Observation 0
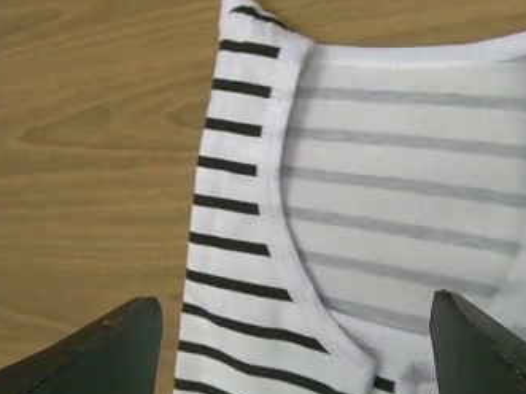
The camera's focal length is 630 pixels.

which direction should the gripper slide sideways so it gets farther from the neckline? Left
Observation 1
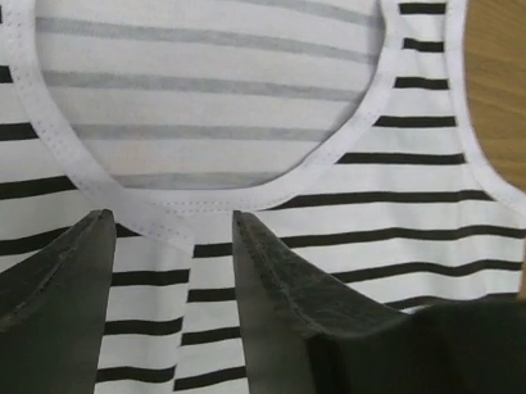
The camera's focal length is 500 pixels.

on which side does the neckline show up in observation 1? Left
